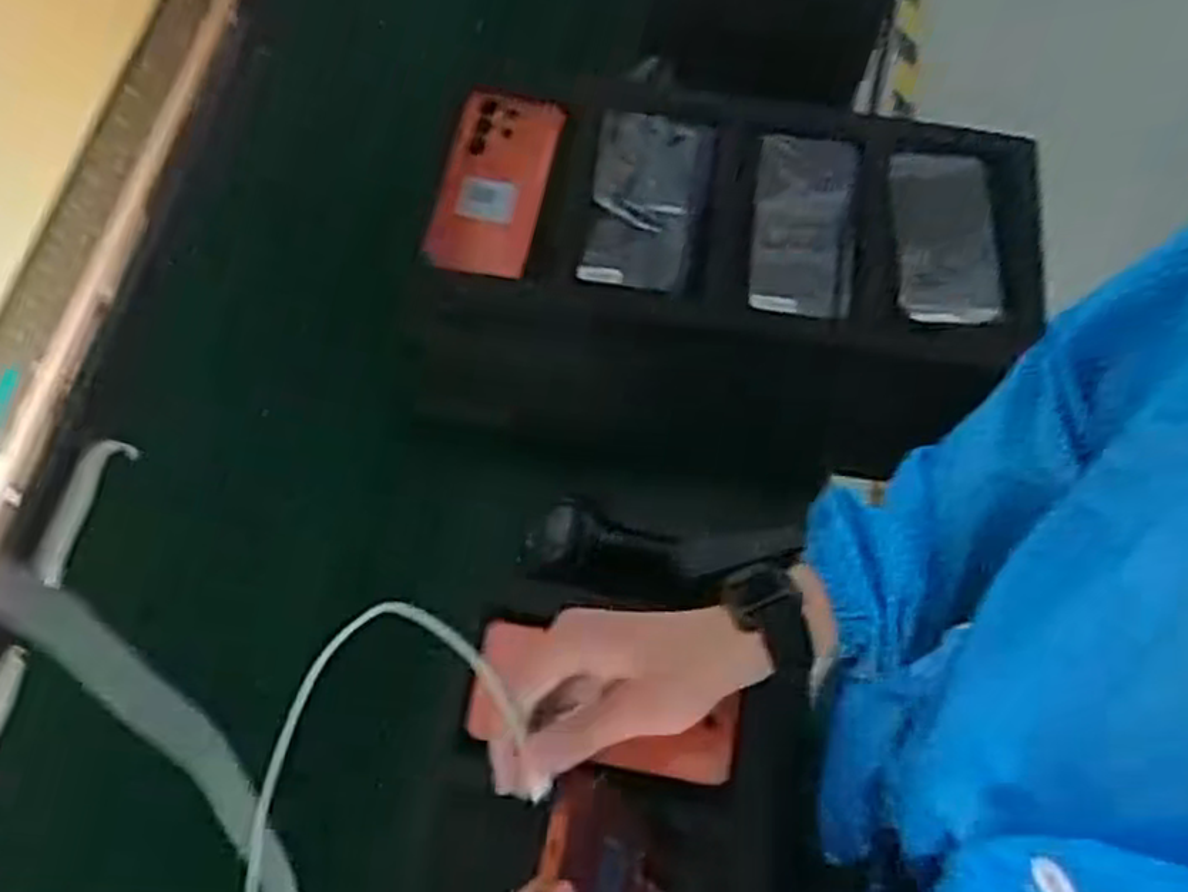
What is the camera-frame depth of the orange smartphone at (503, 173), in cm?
77.4
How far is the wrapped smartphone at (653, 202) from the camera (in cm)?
75.9
